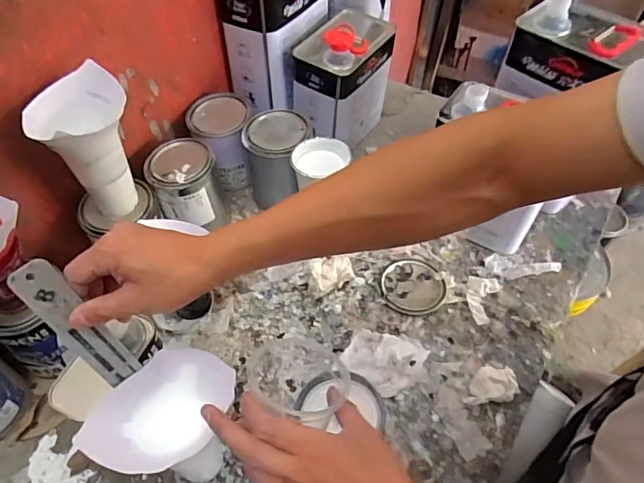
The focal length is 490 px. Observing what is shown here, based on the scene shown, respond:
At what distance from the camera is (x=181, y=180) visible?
2.256 feet

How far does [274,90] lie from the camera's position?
835 millimetres

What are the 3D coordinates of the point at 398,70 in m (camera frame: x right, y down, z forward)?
(0.190, -0.435, 1.285)

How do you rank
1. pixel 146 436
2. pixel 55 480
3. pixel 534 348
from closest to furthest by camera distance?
pixel 146 436
pixel 55 480
pixel 534 348

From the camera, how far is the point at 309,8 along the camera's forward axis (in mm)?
802

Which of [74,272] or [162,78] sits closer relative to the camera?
[74,272]

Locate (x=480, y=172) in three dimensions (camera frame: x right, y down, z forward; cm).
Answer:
(11.1, -4.9, 36.0)

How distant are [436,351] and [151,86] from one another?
1.818 ft

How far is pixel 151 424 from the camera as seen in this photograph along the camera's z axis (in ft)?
1.459

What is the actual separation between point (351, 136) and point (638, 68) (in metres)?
0.630

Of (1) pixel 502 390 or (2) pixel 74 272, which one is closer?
(2) pixel 74 272

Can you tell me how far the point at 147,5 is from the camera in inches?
25.81

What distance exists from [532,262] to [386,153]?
1.530 ft

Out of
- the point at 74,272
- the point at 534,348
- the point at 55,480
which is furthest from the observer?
the point at 534,348

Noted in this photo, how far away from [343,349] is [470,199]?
34.6 centimetres

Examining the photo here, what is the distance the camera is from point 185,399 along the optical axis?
462mm

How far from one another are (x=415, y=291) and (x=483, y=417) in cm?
18.5

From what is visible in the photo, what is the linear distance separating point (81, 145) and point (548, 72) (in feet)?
1.941

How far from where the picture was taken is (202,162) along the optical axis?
2.341ft

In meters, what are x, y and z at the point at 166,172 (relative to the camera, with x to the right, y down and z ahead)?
(-0.226, -0.100, 0.697)

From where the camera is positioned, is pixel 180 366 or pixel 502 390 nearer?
pixel 180 366

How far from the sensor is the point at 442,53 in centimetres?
127.0

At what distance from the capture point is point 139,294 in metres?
0.361
